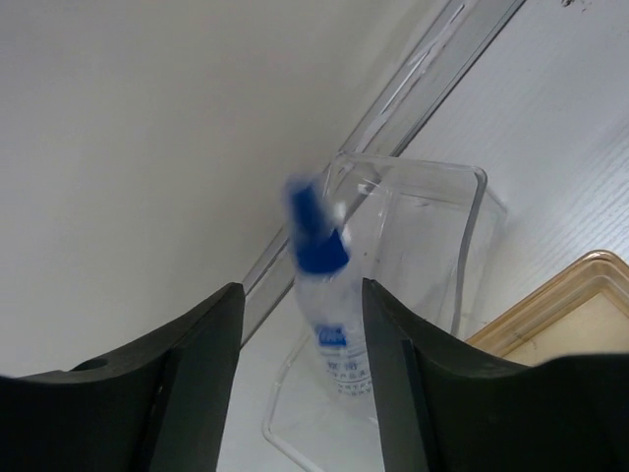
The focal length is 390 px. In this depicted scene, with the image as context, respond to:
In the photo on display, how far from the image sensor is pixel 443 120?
0.787 ft

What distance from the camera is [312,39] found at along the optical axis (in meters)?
0.23

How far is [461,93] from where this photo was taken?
0.23 metres

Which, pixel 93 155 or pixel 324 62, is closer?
pixel 93 155

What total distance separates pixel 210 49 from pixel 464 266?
18.1 cm

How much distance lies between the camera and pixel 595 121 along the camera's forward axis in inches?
7.50

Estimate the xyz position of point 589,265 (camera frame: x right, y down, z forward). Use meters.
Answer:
(0.093, 0.009, 0.131)

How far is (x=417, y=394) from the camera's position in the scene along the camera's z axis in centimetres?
7.1

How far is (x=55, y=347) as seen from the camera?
260 millimetres

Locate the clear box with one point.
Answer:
(437, 231)

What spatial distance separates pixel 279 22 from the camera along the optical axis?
20.9 cm

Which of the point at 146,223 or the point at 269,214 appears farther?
the point at 269,214

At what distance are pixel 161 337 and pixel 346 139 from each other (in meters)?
0.23

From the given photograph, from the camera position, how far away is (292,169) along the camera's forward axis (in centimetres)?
28.0

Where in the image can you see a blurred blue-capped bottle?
(329, 305)

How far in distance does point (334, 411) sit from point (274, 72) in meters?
0.22

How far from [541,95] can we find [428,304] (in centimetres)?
13.0

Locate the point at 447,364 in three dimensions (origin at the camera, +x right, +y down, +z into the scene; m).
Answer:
(0.024, 0.023, 0.070)

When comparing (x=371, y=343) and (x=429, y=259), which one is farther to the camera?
(x=429, y=259)
